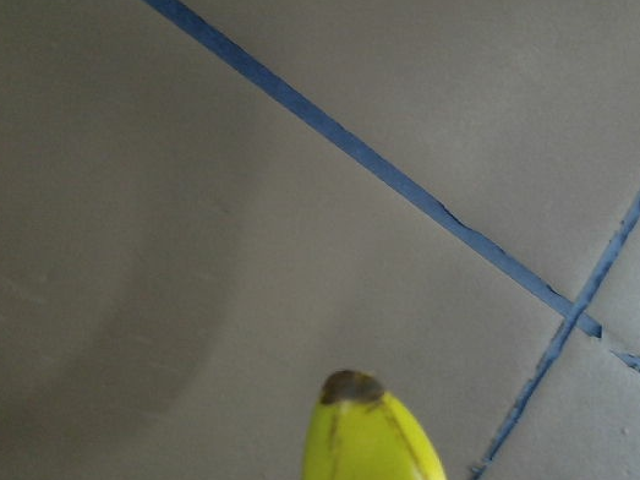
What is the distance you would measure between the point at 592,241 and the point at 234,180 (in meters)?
0.218

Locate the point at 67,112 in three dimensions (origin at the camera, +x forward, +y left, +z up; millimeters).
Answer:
(264, 114, 58)

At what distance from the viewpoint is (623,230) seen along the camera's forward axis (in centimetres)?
34.7

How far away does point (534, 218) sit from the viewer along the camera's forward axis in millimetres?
330

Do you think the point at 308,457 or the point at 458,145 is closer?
the point at 308,457

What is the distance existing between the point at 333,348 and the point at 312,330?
0.016 metres

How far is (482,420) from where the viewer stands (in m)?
0.333

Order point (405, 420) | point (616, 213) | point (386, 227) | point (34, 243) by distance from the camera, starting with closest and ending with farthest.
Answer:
1. point (405, 420)
2. point (34, 243)
3. point (386, 227)
4. point (616, 213)

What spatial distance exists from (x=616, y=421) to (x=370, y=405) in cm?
25.9

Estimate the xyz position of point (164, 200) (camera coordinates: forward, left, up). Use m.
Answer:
(0.278, 0.075, 0.019)

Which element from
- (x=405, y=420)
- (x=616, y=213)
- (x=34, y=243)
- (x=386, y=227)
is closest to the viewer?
(x=405, y=420)

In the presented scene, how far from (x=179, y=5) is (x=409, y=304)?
0.624ft

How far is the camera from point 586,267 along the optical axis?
34.2 cm

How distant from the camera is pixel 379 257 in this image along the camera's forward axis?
1.010ft

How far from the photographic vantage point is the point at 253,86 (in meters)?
0.284

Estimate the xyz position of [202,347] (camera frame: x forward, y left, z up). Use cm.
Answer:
(28.8, 5.9, -5.4)

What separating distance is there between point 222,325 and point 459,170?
0.503 ft

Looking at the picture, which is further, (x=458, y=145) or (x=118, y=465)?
(x=458, y=145)

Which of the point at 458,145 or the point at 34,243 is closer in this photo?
the point at 34,243

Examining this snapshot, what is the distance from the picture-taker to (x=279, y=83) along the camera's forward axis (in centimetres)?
28.7

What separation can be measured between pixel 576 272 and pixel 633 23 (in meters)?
0.150

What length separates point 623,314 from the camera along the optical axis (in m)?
0.352

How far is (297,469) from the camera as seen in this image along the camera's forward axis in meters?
0.307
